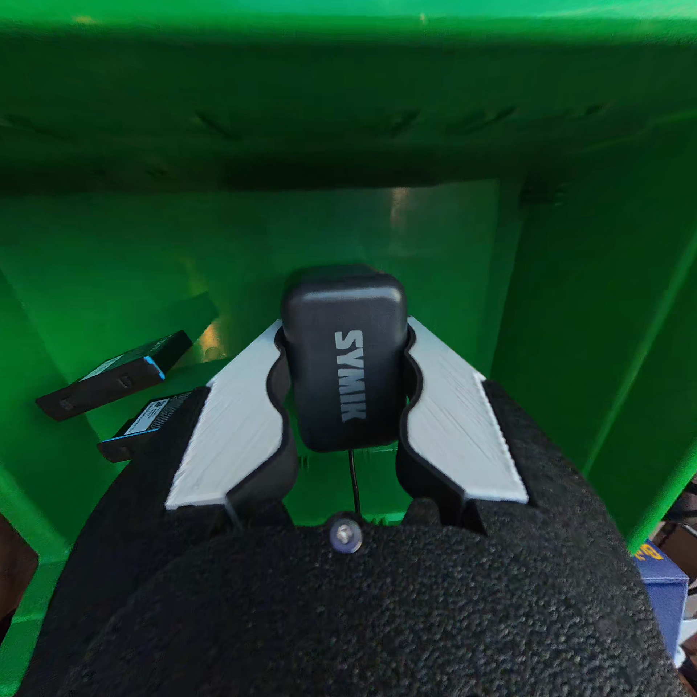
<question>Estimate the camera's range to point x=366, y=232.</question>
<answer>0.15 meters from the camera.</answer>
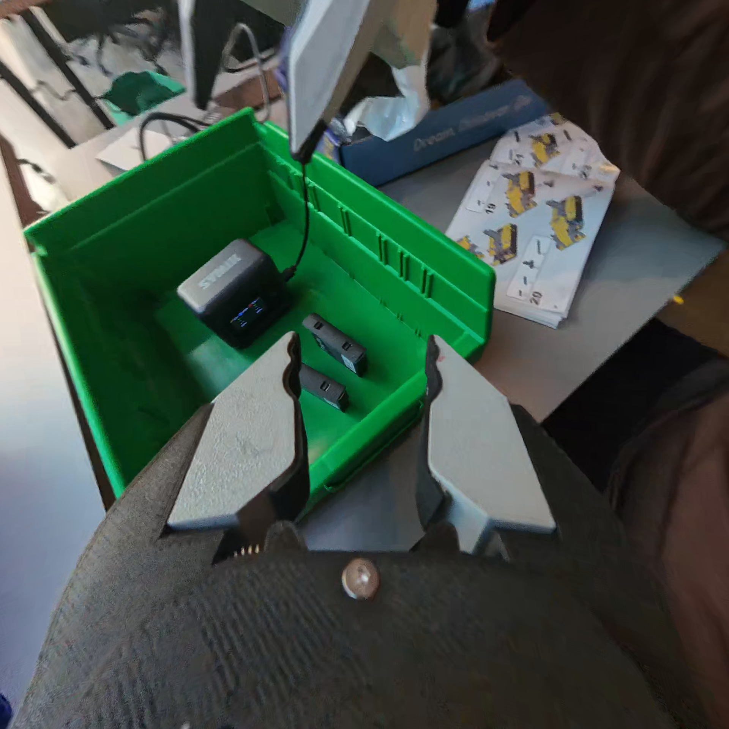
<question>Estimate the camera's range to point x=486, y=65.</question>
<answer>0.30 meters from the camera.</answer>
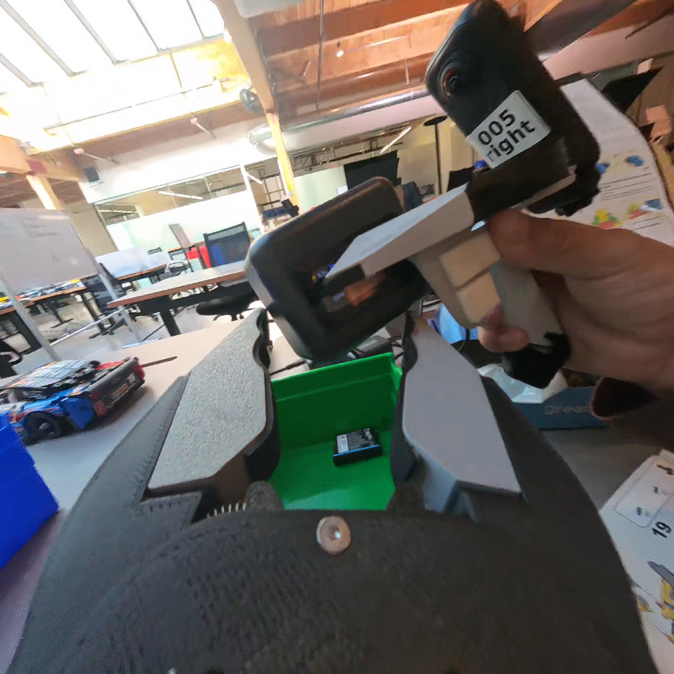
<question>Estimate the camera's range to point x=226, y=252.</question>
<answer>2.57 meters from the camera.</answer>
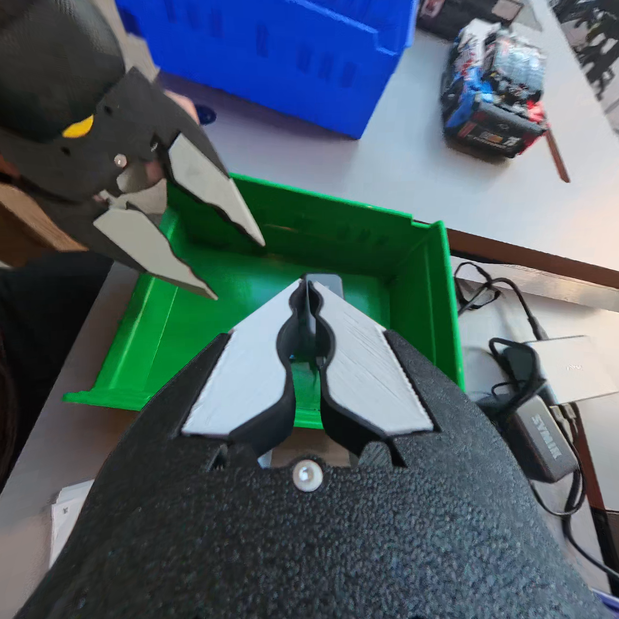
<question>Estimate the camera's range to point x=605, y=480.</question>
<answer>0.31 meters from the camera.</answer>
